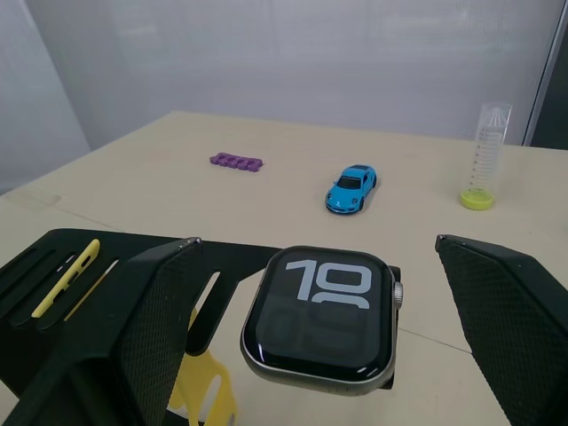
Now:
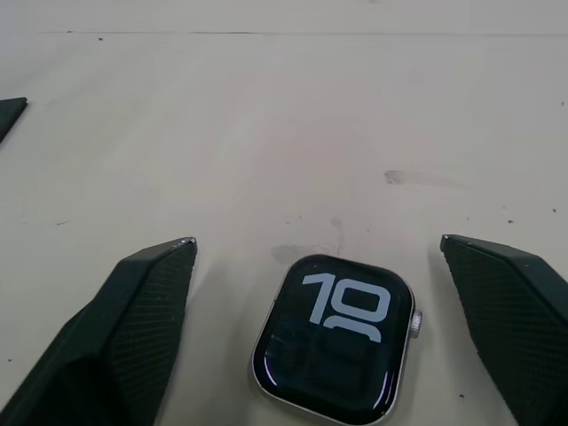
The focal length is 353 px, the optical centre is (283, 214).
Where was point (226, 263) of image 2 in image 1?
out of view
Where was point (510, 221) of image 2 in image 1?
out of view
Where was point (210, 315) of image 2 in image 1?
out of view
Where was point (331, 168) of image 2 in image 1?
out of view
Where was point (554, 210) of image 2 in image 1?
out of view
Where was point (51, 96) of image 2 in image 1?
out of view
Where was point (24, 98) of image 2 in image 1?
out of view
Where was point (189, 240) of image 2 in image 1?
on the gripper
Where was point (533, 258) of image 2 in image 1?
on the gripper
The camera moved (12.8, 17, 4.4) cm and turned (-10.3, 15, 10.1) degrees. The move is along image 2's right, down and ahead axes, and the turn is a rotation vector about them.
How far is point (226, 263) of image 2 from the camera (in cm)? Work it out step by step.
Match in image 1: out of view, so can't triangulate
Depth by eye ≈ 11.2 cm
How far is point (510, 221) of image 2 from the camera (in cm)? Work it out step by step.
Match in image 1: out of view, so can't triangulate
Depth by eye ≈ 11.5 cm
